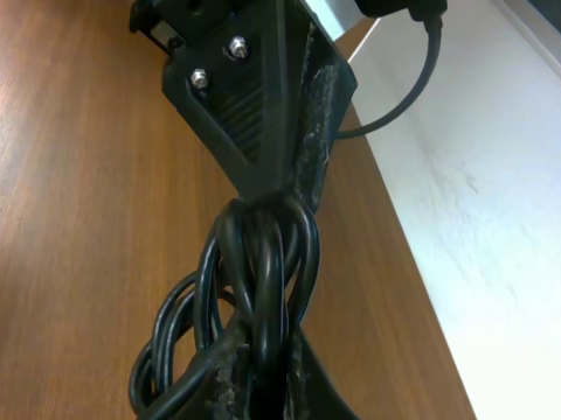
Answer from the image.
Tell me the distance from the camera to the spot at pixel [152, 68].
712 millimetres.

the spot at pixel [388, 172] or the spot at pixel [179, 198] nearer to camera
The spot at pixel [179, 198].

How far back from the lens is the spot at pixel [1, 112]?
517 millimetres.

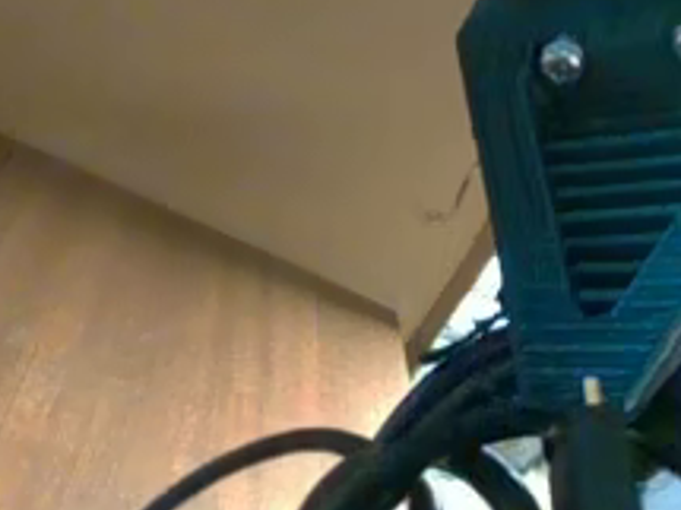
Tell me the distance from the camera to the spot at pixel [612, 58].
162 millimetres.

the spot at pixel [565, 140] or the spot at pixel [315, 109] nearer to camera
The spot at pixel [565, 140].

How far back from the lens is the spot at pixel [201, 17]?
912 millimetres.

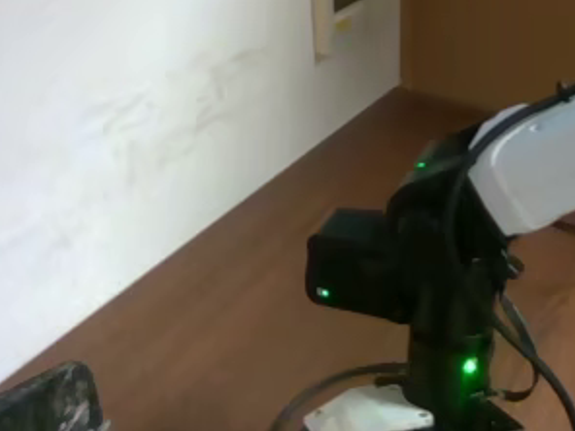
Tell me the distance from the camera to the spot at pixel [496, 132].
329 millimetres.

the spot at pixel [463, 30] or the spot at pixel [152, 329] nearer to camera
The spot at pixel [152, 329].

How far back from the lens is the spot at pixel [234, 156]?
810 millimetres.

